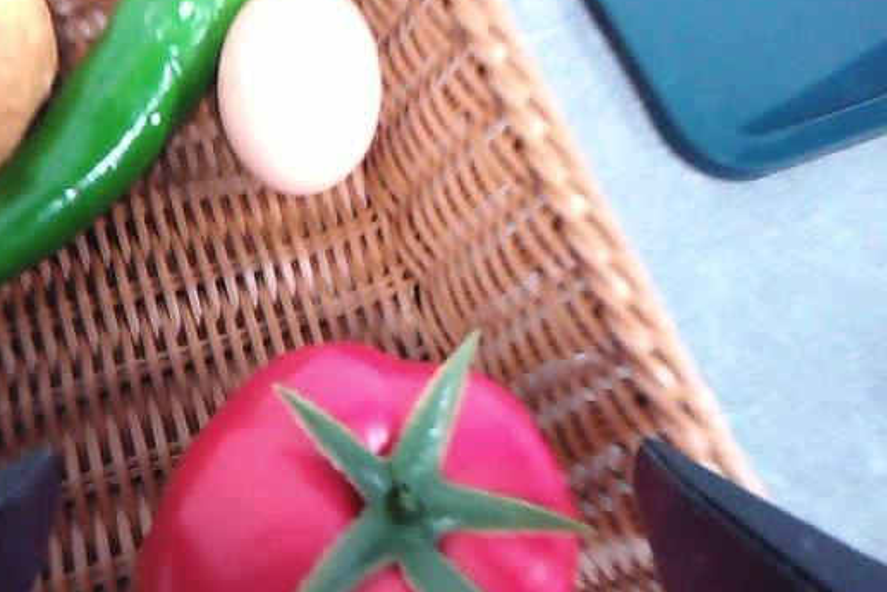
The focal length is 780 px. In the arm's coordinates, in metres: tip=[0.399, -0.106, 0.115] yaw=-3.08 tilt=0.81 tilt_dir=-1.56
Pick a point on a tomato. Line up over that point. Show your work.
Tomato: pixel (363, 544)
Going straight down, the gripper lands at: (354, 475)
Error right in the picture ~ 0.001 m
Error up in the picture ~ -0.011 m
Picture right, in the arm's axes = (cos(yaw), sin(yaw)) = (cos(-3.08), sin(-3.08)) = (-0.998, -0.062)
Picture up, in the arm's axes = (-sin(yaw), cos(yaw)) = (0.062, -0.998)
Move = error right * picture right + error up * picture up = 0.001 * (-0.998, -0.062) + (-0.011) * (0.062, -0.998) = (-0.002, 0.011) m
New position = tip + move = (0.399, -0.106) + (-0.002, 0.011) = (0.397, -0.095) m
Distance to move = sqrt((-0.002)**2 + 0.011**2) = 0.011 m
Lined up before moving (within 0.02 m)? 0.011 < 0.02, so yes
